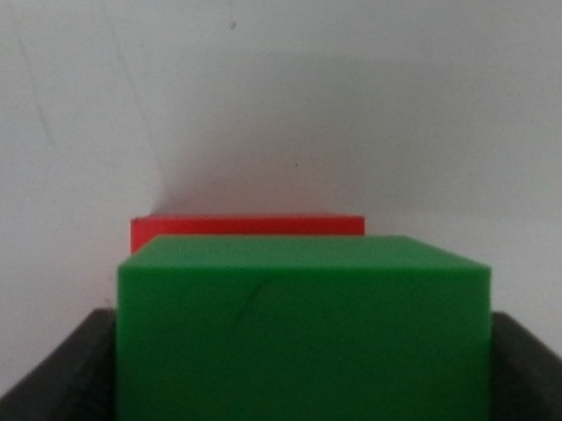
Of the green cube at pixel (301, 356) and the spot at pixel (517, 271), the shallower in depth is the green cube at pixel (301, 356).
Of the spot at pixel (360, 10) and the spot at pixel (480, 386), the shallower in depth is the spot at pixel (480, 386).
Of the spot at pixel (546, 324) and the spot at pixel (352, 420), the shallower in depth is the spot at pixel (352, 420).
